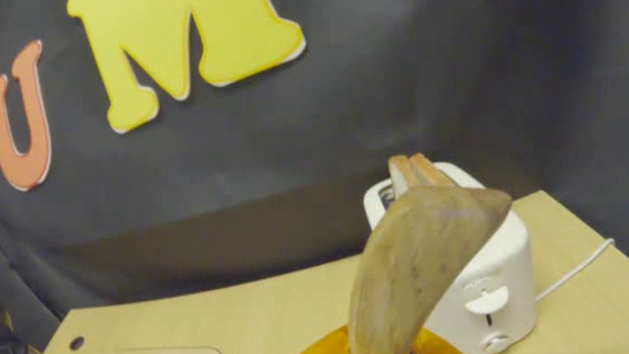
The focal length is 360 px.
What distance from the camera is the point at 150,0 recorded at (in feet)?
1.363

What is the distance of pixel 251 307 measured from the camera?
1.799 ft

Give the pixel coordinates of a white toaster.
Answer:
[488, 286]

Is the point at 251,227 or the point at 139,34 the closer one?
the point at 139,34

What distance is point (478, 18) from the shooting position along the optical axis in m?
0.352

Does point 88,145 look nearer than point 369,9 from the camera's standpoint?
No

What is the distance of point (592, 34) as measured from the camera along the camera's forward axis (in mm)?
329

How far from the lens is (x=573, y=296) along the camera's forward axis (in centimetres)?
30.6

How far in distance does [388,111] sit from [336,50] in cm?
10.6

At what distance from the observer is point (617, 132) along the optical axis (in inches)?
14.59

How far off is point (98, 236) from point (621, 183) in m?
0.919

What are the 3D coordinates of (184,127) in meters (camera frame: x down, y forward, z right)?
(-0.080, 0.490, -0.186)

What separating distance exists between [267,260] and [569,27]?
1.981ft

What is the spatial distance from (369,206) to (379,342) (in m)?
0.321

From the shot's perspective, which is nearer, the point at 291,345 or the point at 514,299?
the point at 514,299

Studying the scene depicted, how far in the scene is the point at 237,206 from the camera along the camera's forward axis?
0.531 m

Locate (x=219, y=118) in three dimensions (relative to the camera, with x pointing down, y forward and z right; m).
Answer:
(-0.089, 0.473, -0.130)

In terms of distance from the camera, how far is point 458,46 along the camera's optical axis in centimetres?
37.4

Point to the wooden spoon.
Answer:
[411,275]
